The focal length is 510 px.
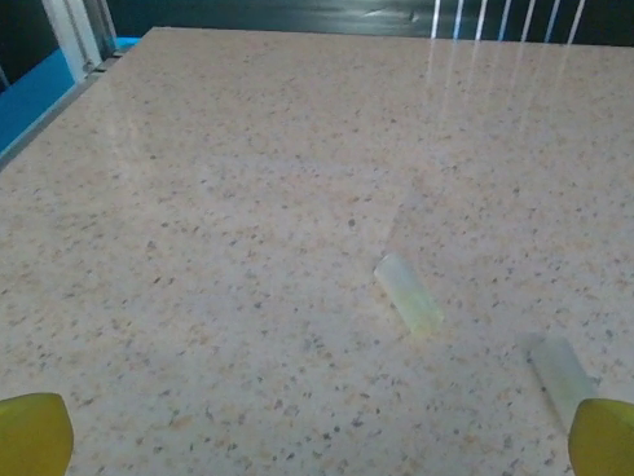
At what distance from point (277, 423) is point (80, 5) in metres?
0.42

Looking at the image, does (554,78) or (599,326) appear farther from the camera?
(554,78)

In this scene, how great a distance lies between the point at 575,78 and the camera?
373 millimetres

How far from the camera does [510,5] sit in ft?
1.33

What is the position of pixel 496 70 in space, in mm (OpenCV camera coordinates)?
(136, -127, 384)

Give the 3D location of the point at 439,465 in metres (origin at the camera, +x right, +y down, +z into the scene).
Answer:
(0.042, 0.079, 0.173)

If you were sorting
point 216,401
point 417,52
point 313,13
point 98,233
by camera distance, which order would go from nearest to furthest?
point 216,401 → point 98,233 → point 417,52 → point 313,13

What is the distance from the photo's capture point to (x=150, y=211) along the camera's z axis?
0.906 feet

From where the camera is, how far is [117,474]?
174 millimetres

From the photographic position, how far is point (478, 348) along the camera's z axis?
20.7 cm

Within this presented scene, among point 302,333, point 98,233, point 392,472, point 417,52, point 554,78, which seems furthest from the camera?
point 417,52

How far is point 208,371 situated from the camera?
20.3cm

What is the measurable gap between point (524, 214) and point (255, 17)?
0.31m

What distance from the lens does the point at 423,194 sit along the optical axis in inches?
11.02

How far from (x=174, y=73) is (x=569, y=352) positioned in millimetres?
341

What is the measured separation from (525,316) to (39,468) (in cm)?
19.2

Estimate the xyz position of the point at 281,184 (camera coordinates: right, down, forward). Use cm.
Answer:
(-2.0, -3.1, 29.0)

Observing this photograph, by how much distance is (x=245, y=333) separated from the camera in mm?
216

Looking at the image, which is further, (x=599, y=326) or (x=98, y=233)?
(x=98, y=233)

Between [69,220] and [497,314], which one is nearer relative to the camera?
[497,314]

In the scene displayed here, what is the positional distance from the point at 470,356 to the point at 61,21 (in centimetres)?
44.2

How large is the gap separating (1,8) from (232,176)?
10.69 inches

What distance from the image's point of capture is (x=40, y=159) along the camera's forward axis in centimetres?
31.7
